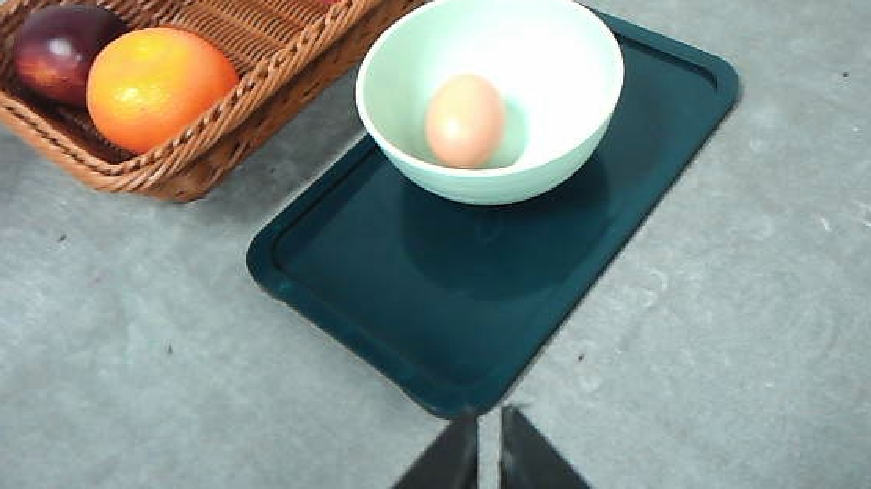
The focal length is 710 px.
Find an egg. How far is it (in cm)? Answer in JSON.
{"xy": [465, 115], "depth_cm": 37.1}
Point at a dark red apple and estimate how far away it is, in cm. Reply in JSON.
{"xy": [57, 44], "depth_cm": 39.2}
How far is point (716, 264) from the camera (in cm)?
35.4
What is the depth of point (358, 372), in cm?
34.0
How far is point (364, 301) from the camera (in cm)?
35.6
